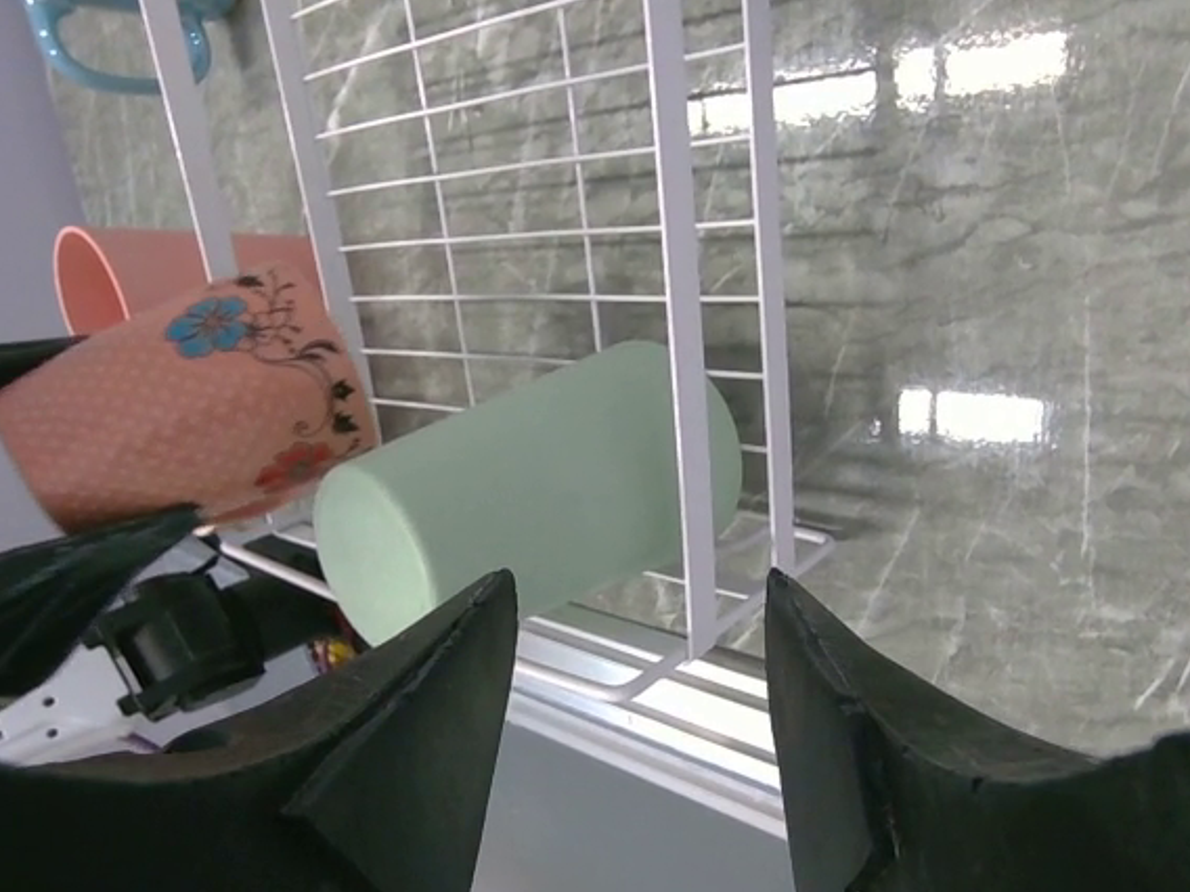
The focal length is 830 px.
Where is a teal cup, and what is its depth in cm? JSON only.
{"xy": [118, 82], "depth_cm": 44.6}
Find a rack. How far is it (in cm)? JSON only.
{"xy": [671, 306], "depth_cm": 22.7}
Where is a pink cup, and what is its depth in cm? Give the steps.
Pixel: (187, 409)
Endpoints: (136, 317), (231, 520)
Size in pixels = √((231 − 136)² + (520 − 317)²) = 224 px
Physical size ≈ 7.3 cm
Depth = focal length × physical size / size in pixels = 830 × 7.3 / 224 = 27.0 cm
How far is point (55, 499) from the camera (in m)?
0.253
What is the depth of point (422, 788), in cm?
9.5
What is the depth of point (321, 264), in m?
0.413
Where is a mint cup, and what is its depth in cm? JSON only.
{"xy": [524, 495], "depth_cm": 24.0}
